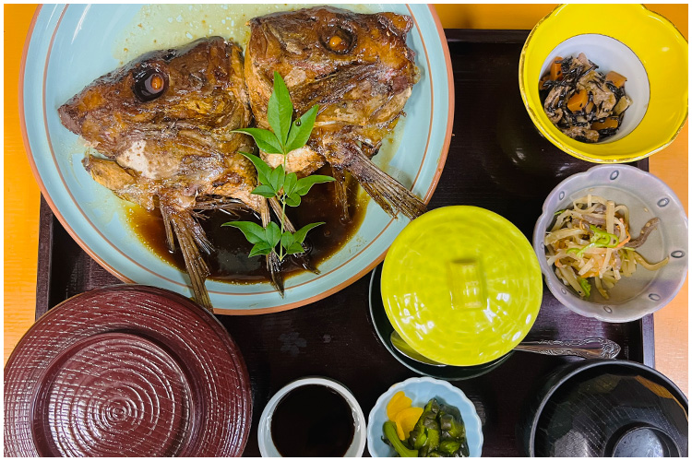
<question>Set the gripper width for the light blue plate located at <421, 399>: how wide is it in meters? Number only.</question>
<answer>0.074</answer>
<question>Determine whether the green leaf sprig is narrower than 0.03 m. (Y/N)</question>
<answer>N</answer>
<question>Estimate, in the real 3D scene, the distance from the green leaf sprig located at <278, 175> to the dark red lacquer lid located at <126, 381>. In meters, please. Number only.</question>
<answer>0.147</answer>
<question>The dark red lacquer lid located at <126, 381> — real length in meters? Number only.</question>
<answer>0.135</answer>
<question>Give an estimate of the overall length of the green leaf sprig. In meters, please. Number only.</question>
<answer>0.116</answer>
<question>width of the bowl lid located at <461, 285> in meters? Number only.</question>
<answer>0.091</answer>
